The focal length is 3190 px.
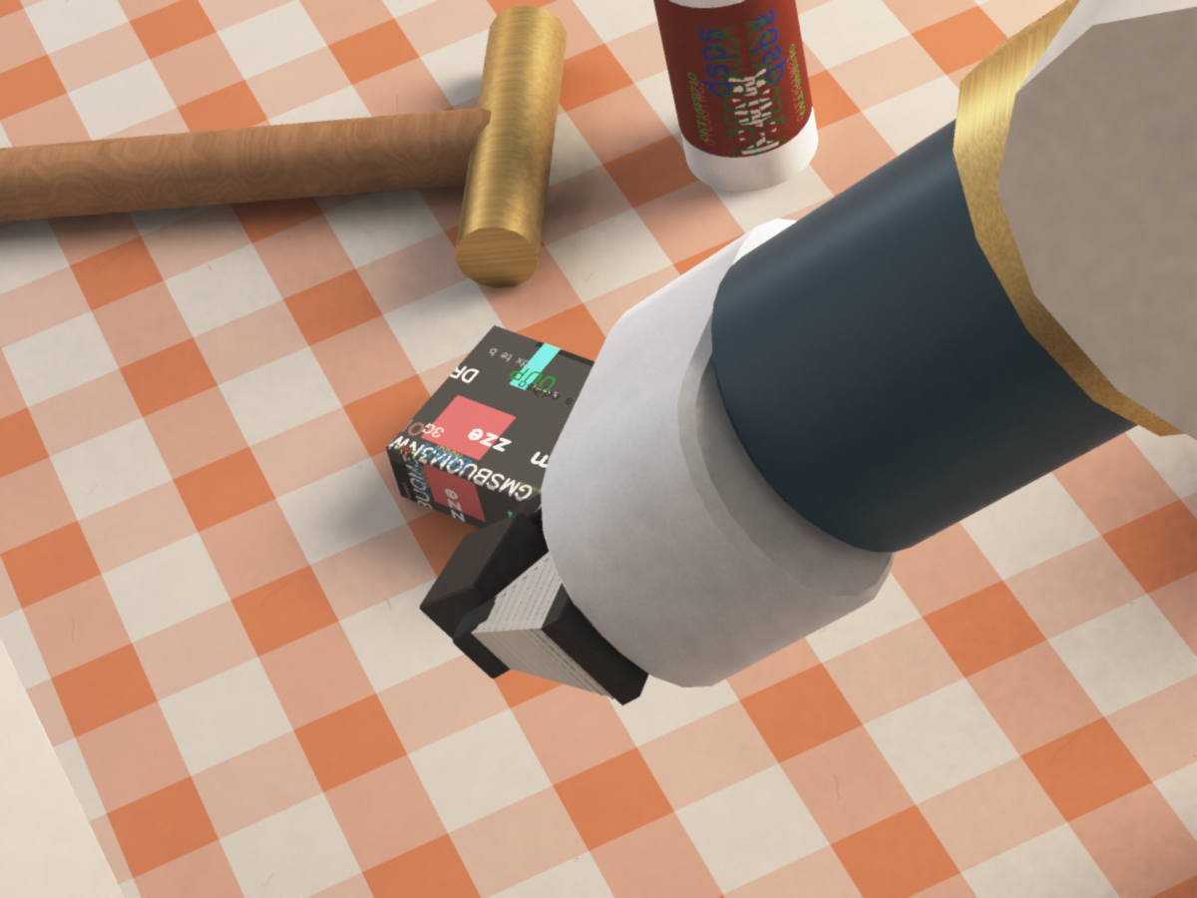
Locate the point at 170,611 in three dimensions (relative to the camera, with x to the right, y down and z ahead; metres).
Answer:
(-0.128, 0.048, 0.955)

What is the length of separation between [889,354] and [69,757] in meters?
0.419

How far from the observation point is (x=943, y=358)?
56.6 cm

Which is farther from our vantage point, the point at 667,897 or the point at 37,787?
the point at 667,897

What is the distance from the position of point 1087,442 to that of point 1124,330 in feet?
0.153

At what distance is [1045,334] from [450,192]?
21.13 inches

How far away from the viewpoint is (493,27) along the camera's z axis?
1.085 m

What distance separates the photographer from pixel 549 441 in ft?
3.095

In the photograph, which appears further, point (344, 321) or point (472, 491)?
point (344, 321)

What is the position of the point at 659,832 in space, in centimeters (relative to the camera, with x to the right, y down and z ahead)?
(1.7, 10.4, 86.7)

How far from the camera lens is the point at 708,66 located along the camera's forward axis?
3.287ft

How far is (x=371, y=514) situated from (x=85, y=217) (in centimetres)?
18.8

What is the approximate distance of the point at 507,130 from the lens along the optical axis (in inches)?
40.92

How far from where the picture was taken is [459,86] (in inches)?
43.36

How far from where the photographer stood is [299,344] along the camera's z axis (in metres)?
1.025

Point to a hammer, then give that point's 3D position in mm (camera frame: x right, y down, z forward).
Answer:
[342,159], at (-84, -96, 1053)

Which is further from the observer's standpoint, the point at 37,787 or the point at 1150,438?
the point at 1150,438

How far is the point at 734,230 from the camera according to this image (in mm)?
1027
